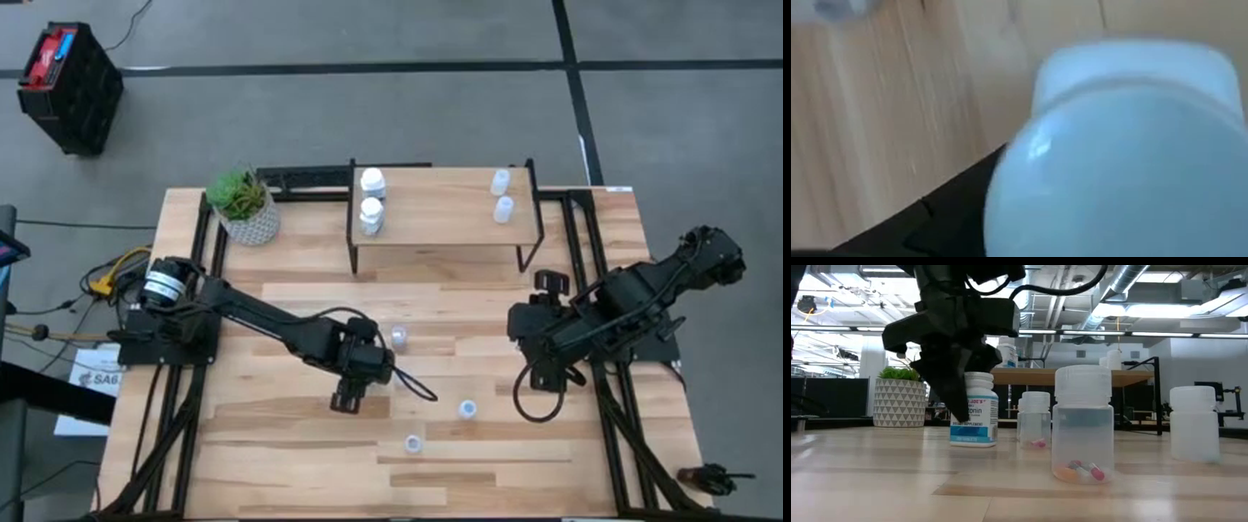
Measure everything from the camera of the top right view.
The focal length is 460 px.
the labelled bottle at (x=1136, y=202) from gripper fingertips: 1.8 inches
